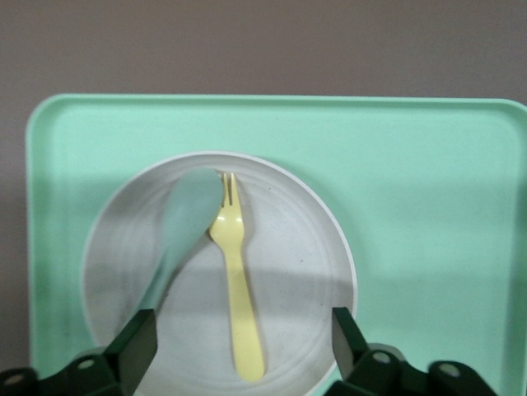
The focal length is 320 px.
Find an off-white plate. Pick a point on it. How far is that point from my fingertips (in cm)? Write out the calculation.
Where the fingertips would meet: pixel (244, 315), depth ≈ 16.4 cm
Off-white plate: pixel (297, 255), depth ≈ 23.9 cm
Ahead = object depth - fingertip depth = 23.9 - 16.4 = 7.5 cm
Right of the fingertips ≈ 3.5 cm
Down from the fingertips ≈ -1.8 cm
Total distance = sqrt(ahead^2 + right^2 + down^2) = sqrt(7.5^2 + 3.5^2 + (-1.8)^2) = 8.5 cm
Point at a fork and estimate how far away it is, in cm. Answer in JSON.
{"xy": [226, 231], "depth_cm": 22.4}
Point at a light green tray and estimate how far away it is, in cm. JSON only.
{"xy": [422, 177], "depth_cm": 23.0}
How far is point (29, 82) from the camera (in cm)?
25.0
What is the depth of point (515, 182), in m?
0.225
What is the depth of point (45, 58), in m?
0.248
